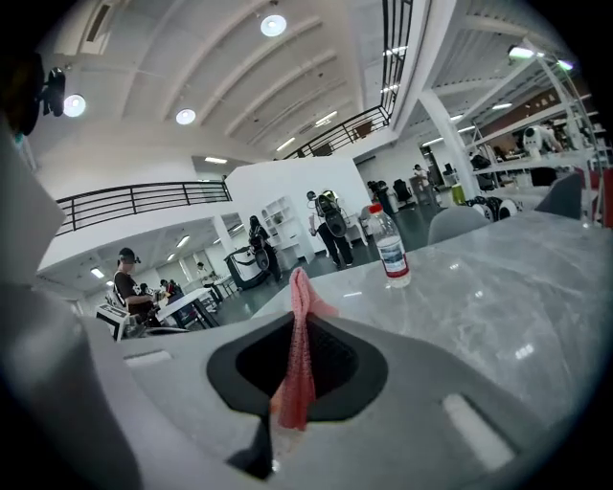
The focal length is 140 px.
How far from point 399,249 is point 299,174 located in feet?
12.116

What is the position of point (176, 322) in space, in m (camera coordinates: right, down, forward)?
(-1.513, 0.995, 1.274)

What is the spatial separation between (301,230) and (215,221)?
2.643 metres

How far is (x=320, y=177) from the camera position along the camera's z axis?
342.4 cm

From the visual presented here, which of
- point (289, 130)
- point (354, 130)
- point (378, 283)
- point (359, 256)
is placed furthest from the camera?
point (289, 130)

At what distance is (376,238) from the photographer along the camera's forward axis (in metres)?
0.344

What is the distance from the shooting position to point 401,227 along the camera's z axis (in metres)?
3.052

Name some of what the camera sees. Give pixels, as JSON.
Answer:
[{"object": "cloth", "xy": [299, 354]}]

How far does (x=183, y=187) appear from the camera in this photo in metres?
3.415

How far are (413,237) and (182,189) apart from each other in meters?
5.835

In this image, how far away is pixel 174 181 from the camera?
130.29 inches

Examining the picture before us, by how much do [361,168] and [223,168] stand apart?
6240mm

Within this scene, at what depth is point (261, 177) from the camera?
3.931 m

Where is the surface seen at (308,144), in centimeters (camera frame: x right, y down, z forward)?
(22.8, -349.5, 468.8)

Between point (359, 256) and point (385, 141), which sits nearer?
point (359, 256)

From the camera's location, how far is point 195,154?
4.002 m

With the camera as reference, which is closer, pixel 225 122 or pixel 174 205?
pixel 174 205

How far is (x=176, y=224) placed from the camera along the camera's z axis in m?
3.018
